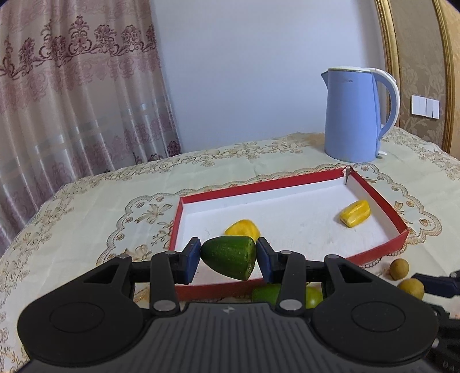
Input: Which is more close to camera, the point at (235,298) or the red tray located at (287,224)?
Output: The point at (235,298).
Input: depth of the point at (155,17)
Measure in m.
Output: 0.972 m.
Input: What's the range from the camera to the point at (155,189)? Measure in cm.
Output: 48.5 cm.
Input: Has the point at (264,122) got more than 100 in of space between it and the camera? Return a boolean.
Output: False
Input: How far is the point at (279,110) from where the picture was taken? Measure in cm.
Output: 116.4 cm.
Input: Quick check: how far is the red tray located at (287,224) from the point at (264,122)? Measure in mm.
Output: 1017 mm.
